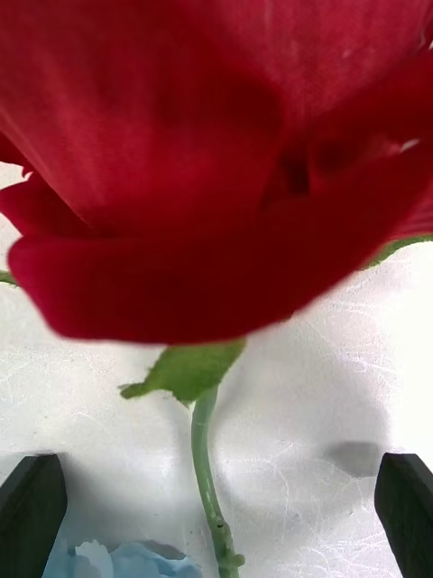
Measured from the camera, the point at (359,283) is 0.096 metres away.
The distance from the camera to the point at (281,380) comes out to 0.101 metres.
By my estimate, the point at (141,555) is 0.108 metres from the camera.
